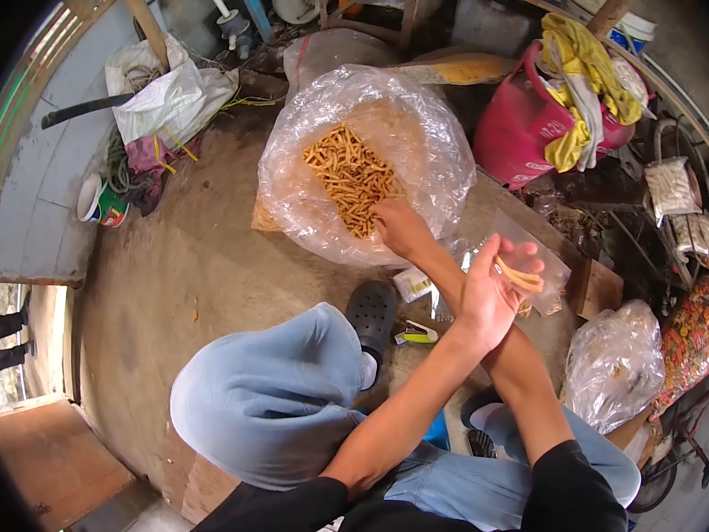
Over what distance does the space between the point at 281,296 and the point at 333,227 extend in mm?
321

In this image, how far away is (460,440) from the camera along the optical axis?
0.611m

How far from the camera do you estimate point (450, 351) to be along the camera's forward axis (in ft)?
0.900

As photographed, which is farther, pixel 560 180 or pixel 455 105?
pixel 560 180

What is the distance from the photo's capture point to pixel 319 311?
0.481 m

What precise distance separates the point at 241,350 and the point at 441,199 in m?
0.399

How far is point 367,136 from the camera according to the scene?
0.514 metres

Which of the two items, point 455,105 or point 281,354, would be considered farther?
point 455,105

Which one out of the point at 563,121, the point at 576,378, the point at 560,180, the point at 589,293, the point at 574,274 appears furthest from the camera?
the point at 560,180

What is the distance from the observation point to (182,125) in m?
0.692

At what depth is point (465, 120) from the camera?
0.635 m

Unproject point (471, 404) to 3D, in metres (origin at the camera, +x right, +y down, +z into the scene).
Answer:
(0.308, 0.372, 0.610)

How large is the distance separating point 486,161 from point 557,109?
359 millimetres

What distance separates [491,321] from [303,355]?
255 millimetres

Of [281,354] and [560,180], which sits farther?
[560,180]

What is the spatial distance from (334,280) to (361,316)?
12.4 cm

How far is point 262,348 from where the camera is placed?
0.306 metres

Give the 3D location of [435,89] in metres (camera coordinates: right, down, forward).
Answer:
(0.198, -0.456, 0.566)

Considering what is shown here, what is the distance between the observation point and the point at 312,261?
0.689 m

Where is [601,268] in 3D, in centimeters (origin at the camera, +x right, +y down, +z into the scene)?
(71.0, -0.1, 54.2)

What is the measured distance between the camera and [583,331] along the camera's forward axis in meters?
0.494

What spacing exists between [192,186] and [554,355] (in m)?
1.255

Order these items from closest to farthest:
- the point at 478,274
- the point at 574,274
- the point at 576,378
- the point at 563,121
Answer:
the point at 478,274 → the point at 563,121 → the point at 576,378 → the point at 574,274
